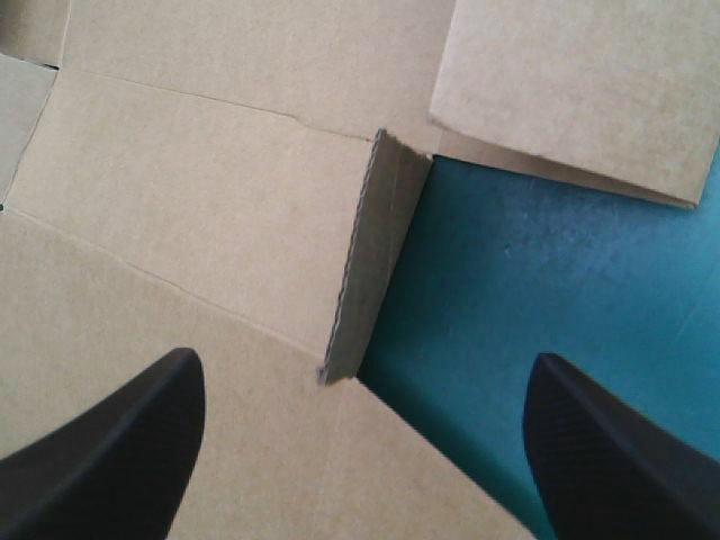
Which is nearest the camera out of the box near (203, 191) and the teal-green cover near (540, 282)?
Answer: teal-green cover
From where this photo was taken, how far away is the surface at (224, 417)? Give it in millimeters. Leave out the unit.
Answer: 296
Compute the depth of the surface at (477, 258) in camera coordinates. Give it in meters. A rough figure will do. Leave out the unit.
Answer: 0.23
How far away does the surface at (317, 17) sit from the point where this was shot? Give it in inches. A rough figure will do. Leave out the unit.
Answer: 11
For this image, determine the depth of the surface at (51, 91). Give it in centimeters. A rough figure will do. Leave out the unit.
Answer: 37
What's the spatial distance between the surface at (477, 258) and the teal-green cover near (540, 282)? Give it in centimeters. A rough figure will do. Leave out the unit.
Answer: 3
